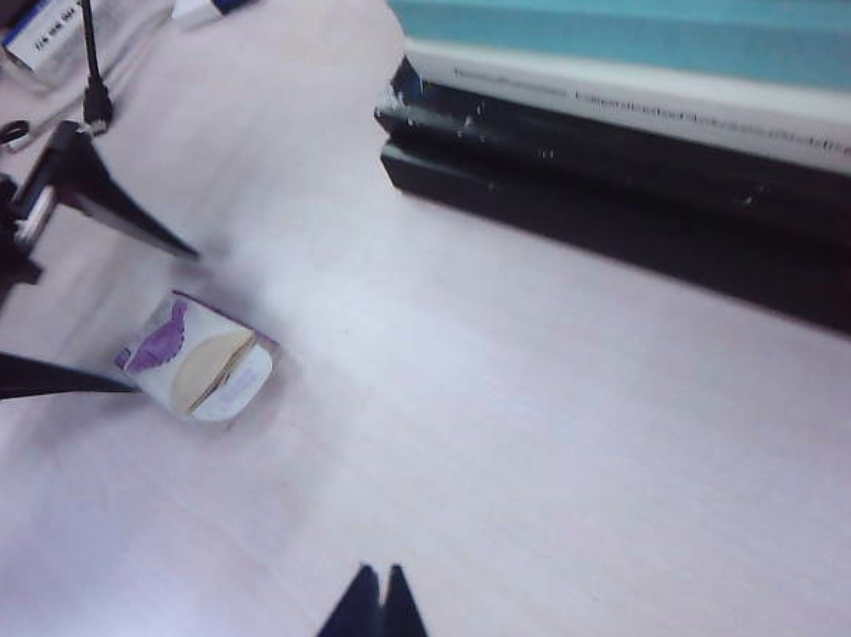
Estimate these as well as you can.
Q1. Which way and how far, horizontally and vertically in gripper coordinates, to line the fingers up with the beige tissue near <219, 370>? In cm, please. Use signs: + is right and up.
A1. (-10.6, -10.2)

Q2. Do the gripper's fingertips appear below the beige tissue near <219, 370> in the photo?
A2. yes

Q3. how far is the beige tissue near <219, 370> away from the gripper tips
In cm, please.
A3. 24.5

